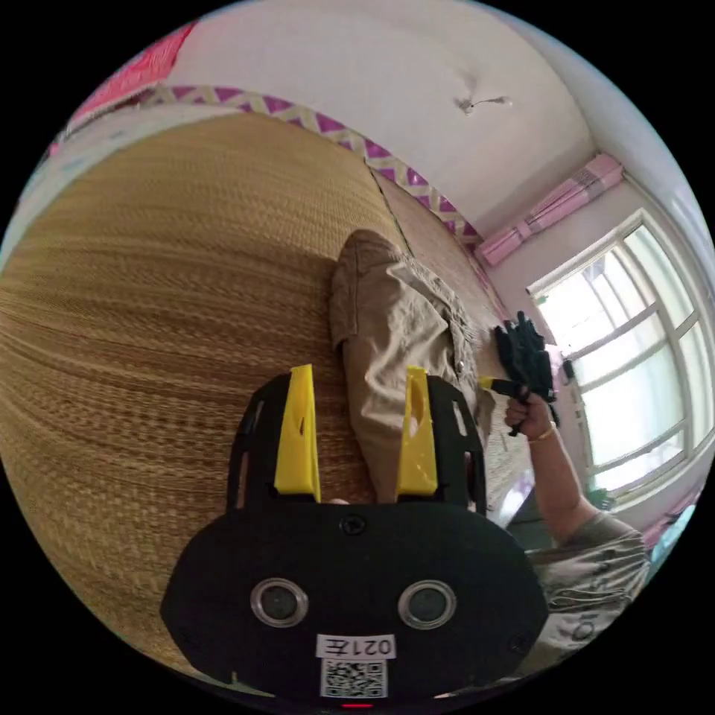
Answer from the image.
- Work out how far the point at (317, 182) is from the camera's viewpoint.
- 0.52 m
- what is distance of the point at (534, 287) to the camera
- 1.60 m
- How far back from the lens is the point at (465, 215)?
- 1.74 m
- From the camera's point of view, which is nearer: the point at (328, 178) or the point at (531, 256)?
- the point at (328, 178)
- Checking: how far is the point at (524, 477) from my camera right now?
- 0.62 m
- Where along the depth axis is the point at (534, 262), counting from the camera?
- 1.55 m
